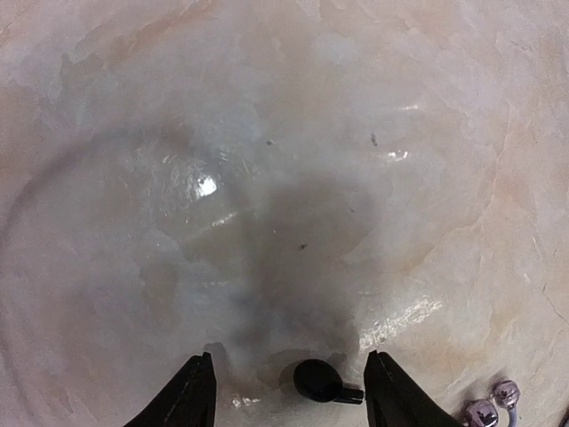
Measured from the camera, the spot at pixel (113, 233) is 10.1 centimeters away.
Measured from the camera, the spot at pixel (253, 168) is 10.4 centimeters away.
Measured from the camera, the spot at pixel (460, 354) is 11.0 centimeters away.
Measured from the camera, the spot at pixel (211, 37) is 10.3 centimeters away.
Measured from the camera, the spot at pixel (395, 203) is 10.8 centimeters away.
